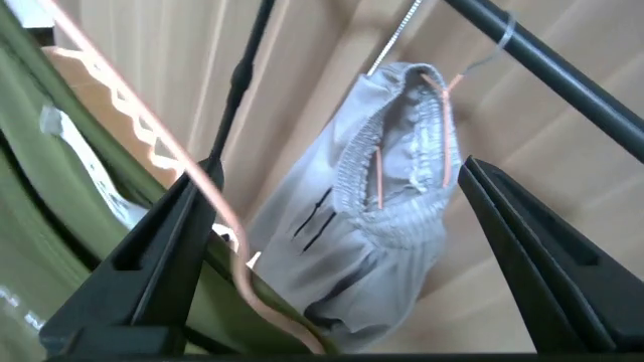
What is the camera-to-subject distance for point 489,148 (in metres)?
0.486

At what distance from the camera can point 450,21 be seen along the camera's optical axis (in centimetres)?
44.3

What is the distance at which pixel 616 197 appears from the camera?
0.424 m

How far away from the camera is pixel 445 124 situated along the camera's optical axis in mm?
344

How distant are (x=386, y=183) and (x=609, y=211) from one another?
307 mm

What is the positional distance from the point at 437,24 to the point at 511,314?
0.520 m

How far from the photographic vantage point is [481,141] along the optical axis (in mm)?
489

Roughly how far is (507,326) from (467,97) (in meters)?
0.441

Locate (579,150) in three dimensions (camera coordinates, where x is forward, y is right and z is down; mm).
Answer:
(424, 336, -45)

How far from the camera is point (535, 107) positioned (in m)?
0.427

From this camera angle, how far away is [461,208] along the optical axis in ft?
1.860

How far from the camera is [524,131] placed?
449 millimetres

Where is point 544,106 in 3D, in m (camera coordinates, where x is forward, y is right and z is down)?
(0.421, 0.290, -0.102)

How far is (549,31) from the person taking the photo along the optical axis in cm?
38.4

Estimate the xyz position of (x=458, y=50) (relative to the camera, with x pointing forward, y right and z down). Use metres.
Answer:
(0.455, 0.192, -0.187)

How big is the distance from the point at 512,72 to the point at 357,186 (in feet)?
0.840

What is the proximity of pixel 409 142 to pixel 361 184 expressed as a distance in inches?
3.01
